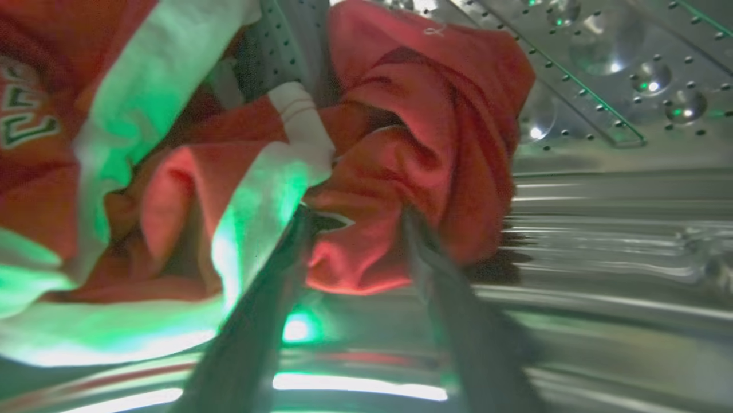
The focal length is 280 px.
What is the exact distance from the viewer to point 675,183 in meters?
0.19

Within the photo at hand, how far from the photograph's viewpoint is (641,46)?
20.0cm

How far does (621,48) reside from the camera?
8.07 inches

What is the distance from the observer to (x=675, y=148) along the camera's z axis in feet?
0.62

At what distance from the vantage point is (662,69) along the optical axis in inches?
7.57

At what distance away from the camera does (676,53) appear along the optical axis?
18.6 centimetres

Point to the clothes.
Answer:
(424, 115)

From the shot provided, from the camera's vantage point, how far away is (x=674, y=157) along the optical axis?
0.623ft
